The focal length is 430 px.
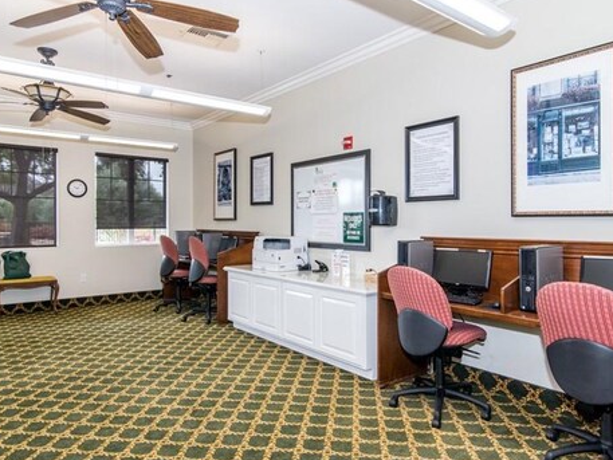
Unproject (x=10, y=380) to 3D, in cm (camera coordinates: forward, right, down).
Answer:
(342, -246, 124)

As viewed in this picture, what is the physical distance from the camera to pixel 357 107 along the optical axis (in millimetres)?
4676

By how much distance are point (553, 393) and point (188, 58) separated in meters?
4.66

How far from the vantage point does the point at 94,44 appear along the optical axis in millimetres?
4346

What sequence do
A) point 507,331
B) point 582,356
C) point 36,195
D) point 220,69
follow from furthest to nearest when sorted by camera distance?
point 36,195 → point 220,69 → point 507,331 → point 582,356

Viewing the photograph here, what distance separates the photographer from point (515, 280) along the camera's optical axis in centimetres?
297

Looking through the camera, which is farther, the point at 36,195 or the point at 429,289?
the point at 36,195

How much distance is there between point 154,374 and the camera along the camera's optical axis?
364 cm

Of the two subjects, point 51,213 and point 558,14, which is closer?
point 558,14

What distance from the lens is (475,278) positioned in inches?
134

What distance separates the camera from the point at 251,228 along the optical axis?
20.8ft

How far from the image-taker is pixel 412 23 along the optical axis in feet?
13.1

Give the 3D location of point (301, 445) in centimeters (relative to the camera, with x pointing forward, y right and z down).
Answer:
(253, -4, 127)

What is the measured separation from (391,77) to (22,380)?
4306 mm

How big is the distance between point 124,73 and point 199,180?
2649 mm

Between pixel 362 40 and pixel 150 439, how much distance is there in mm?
3951

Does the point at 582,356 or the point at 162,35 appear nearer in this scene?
the point at 582,356

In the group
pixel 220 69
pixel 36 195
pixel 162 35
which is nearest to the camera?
pixel 162 35

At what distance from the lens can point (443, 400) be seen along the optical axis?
3.00 metres

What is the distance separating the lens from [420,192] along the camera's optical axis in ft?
13.3

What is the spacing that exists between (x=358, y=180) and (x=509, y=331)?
2039mm

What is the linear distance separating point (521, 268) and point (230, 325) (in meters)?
3.58

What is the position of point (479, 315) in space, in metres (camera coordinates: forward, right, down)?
(2.92, 1.13, 0.57)
